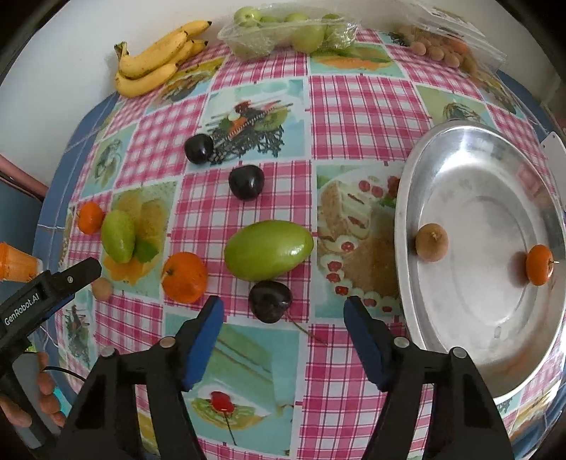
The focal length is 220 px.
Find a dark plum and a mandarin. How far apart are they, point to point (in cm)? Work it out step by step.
Dark plum: at (270, 301), depth ≈ 13.0 cm
Mandarin: at (184, 277), depth ≈ 13.5 cm
Offset across the image ≈ 6.0 cm
Depth offset = 13.5 − 13.0 = 0.5 cm
Distance = √(offset across the image² + depth offset²) = √(6.0² + 0.5²) = 6.0 cm
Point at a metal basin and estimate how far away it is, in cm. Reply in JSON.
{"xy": [406, 226], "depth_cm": 11.1}
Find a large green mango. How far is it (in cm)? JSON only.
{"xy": [268, 249], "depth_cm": 12.6}
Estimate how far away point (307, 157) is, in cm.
16.9
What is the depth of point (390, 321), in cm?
12.9
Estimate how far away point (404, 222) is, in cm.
11.1
